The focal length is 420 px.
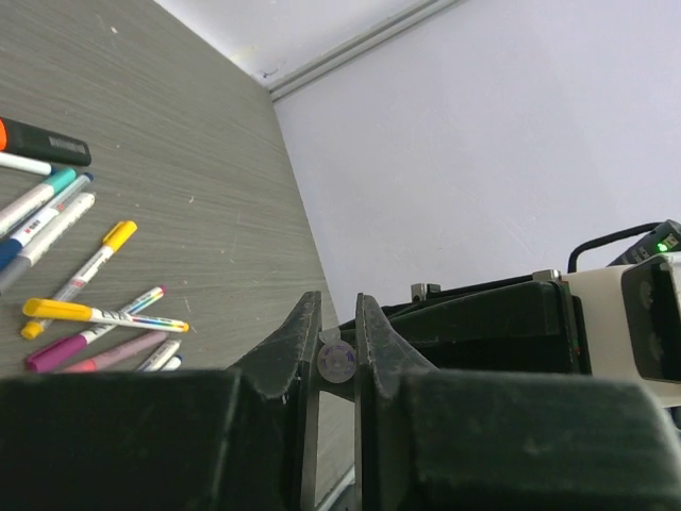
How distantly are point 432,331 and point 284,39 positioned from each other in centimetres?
73.8

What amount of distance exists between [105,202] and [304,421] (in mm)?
370

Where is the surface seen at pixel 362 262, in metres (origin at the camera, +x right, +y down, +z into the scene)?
(0.042, 0.010, 0.815)

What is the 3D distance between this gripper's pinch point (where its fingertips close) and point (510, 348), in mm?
83

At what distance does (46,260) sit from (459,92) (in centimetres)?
70.0

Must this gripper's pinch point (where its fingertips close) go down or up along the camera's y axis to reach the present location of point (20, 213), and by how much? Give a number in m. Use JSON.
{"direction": "up", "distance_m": 0.048}

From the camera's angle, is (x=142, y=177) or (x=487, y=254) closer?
(x=142, y=177)

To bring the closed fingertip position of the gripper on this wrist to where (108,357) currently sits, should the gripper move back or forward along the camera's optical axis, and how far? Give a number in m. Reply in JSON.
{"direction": "forward", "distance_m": 0.167}

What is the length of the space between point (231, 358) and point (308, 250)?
32.4 cm

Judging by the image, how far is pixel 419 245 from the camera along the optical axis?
77.8 centimetres

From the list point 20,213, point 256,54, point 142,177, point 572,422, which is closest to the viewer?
point 572,422

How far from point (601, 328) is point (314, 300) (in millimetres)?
120

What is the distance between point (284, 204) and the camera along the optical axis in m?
0.73

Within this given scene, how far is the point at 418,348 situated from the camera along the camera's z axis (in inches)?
7.64

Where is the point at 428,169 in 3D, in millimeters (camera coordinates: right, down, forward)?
(163, -163, 777)

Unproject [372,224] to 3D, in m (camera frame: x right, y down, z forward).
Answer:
(0.063, -0.064, 0.810)

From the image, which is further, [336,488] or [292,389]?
[336,488]

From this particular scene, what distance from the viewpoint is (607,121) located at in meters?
0.67

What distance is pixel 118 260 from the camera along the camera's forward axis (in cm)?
36.9

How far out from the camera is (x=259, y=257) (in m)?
0.59

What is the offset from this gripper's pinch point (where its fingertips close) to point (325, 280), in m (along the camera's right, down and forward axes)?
(-0.027, 0.026, 0.631)

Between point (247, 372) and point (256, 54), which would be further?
point (256, 54)

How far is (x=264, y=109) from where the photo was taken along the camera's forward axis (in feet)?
2.60

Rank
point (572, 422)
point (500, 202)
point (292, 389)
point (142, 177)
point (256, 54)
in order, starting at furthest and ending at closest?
point (256, 54) > point (500, 202) > point (142, 177) > point (292, 389) > point (572, 422)

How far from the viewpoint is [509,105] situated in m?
0.73

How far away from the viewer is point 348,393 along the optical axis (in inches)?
7.86

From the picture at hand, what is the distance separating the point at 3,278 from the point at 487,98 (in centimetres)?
74.0
